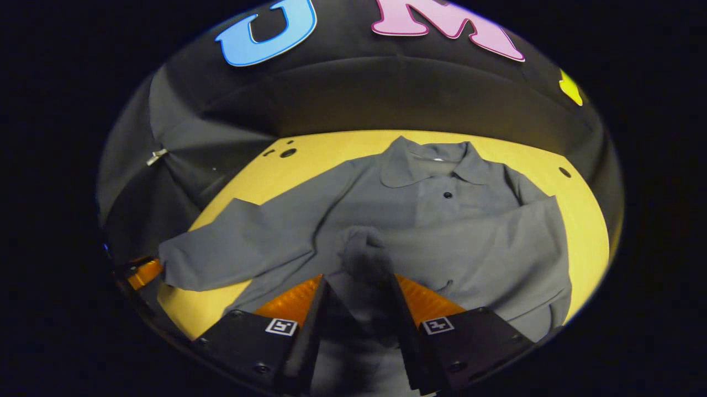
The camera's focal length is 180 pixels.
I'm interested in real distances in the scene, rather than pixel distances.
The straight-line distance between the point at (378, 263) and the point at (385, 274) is 18 millimetres.
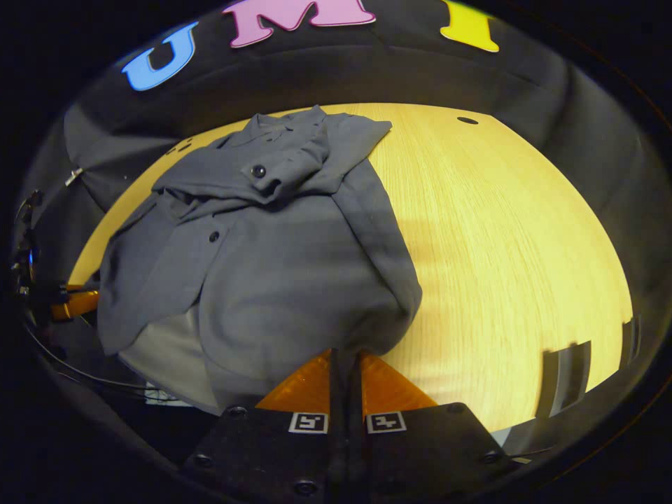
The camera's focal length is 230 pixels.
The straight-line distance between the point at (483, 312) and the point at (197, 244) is 291 millimetres.
